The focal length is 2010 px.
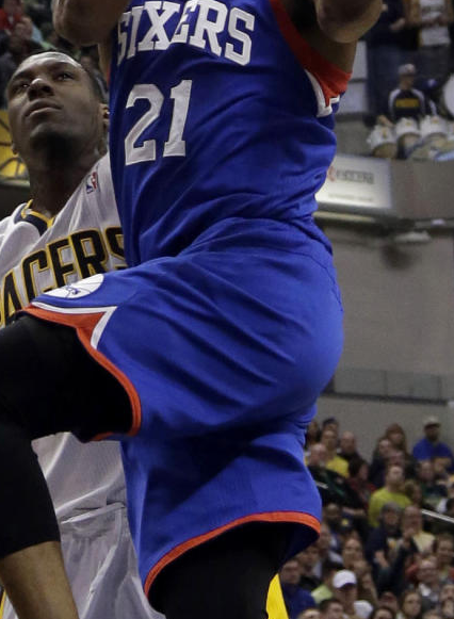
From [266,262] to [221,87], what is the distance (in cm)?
40

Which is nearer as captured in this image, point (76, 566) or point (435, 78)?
point (76, 566)

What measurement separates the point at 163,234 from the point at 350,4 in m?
0.65

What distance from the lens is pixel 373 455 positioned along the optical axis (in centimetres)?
2145

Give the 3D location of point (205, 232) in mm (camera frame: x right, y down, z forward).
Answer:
(-46, -164, 4296)

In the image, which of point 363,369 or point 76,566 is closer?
point 76,566

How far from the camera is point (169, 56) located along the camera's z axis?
14.5 ft

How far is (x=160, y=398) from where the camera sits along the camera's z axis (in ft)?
13.4

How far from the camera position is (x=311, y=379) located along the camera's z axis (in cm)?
430

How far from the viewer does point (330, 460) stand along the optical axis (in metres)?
18.8

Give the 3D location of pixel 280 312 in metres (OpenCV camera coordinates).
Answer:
(0.11, 0.01, 4.24)

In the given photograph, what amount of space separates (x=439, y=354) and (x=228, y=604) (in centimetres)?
2130

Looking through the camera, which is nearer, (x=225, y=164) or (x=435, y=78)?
(x=225, y=164)

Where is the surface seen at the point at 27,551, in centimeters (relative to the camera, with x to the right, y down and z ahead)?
(-40, 48, 406)

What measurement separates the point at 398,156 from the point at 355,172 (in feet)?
2.56

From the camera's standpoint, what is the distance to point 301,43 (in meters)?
4.36

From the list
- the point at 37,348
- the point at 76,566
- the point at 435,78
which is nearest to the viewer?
the point at 37,348

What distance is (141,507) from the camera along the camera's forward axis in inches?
170

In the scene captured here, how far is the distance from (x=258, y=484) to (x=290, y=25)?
3.27 feet

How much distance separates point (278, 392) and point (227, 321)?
0.20 m

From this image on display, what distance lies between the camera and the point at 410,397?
2385cm

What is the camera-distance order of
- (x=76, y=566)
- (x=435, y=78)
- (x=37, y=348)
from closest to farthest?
(x=37, y=348)
(x=76, y=566)
(x=435, y=78)

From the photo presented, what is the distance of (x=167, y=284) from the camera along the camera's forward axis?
4.17 metres
